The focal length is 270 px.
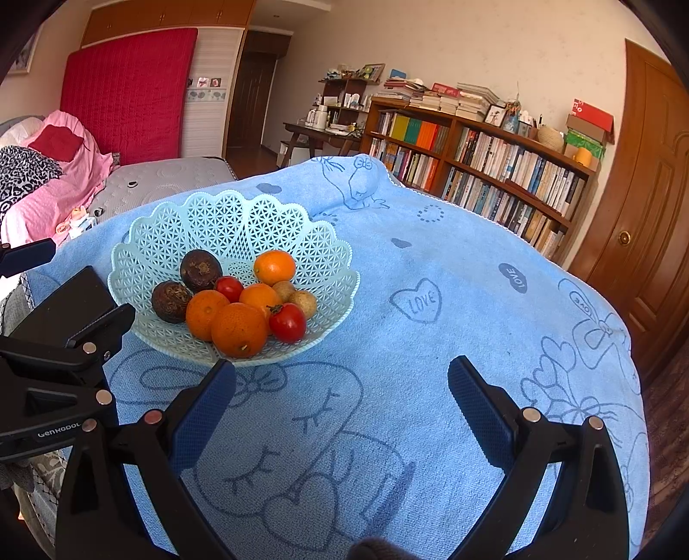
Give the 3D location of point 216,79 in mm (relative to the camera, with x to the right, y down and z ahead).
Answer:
(-1611, -2627, 2361)

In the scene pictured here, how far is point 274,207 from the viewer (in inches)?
11.35

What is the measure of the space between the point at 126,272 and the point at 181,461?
178 mm

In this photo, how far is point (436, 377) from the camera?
21.4 cm

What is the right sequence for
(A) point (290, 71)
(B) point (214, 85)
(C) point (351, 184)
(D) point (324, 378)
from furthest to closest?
(A) point (290, 71) > (B) point (214, 85) > (C) point (351, 184) > (D) point (324, 378)

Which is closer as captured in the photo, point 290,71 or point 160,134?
point 160,134

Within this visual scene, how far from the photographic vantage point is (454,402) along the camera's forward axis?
194mm

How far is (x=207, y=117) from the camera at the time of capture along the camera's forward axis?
103.16 inches

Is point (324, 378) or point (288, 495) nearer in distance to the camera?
point (288, 495)

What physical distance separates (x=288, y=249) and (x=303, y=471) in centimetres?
22.0

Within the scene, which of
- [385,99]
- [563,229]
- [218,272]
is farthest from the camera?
[385,99]

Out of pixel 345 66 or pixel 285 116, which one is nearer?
pixel 345 66

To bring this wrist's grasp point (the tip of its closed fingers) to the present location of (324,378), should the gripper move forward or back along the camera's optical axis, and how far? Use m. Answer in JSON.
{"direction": "forward", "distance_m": 0.064}

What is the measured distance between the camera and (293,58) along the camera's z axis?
3314 mm

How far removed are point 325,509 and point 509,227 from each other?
54.57 inches

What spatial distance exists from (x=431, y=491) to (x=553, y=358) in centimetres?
24.4

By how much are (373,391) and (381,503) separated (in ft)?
0.293

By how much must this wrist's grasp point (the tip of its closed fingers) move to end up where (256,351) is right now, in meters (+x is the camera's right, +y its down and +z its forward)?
(-0.058, 0.009, 0.040)

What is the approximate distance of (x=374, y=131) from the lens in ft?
5.981

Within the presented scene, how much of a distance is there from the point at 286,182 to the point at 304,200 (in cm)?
3.9

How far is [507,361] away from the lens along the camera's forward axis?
0.785 ft

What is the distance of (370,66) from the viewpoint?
1.875 metres

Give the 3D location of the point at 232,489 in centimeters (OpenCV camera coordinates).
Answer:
(-6.4, 11.9, 11.0)

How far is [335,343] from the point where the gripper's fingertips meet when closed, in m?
0.096

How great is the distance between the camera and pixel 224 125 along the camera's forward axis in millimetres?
2826

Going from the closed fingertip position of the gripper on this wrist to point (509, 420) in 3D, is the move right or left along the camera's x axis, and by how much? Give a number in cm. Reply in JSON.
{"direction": "right", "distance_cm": 5.2}

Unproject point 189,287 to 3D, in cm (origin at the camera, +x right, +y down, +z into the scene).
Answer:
(-13.6, 0.3, 21.0)
